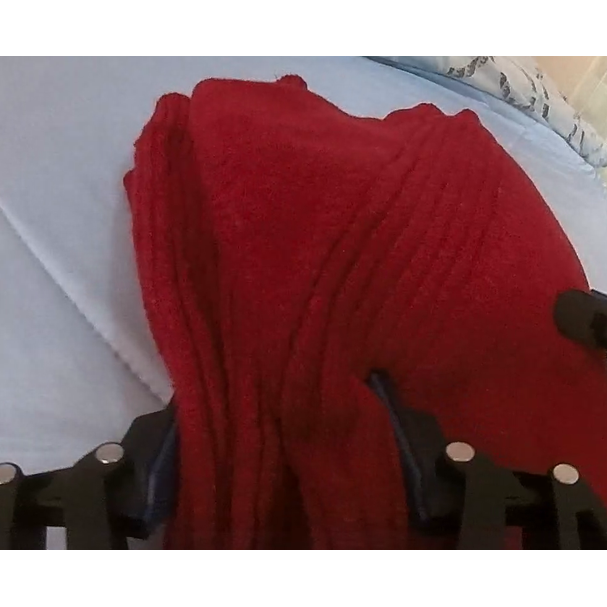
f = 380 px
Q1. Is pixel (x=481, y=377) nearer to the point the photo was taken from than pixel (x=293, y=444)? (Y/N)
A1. N

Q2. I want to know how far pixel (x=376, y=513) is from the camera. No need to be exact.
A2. Roughly 8 centimetres from the viewpoint.

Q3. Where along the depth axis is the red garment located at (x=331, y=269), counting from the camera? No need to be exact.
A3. Roughly 11 centimetres from the viewpoint.

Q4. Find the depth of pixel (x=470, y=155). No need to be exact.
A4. 16 centimetres or so.

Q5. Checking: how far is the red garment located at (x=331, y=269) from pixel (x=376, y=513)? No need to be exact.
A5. Straight line: 7 centimetres.

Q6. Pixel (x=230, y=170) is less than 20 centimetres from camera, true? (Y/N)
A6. Y

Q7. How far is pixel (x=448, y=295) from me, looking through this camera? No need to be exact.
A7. 12 centimetres, roughly.

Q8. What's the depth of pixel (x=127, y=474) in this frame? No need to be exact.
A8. 7 centimetres, roughly.

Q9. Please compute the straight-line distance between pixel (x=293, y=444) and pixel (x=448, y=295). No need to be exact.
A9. Approximately 7 centimetres.

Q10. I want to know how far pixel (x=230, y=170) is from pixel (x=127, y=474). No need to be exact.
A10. approx 10 centimetres

